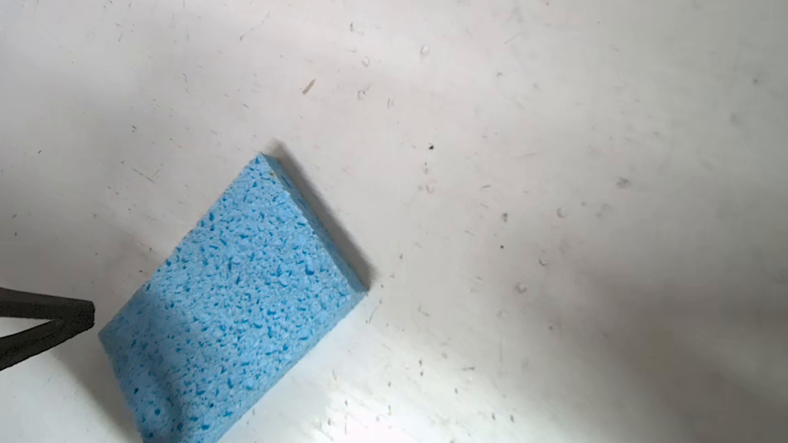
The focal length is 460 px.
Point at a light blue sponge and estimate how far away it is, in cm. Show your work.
Position in the image: (255, 286)
Opposite edges: (129, 405), (317, 219)
Size in the image = √((317 - 129)² + (405 - 219)²) = 264 px
Physical size ≈ 12.0 cm
Depth = focal length × physical size / size in the image = 460 × 12.0 / 264 = 20.9 cm
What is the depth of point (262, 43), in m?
0.229
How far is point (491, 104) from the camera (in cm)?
18.0
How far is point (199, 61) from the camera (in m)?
0.244
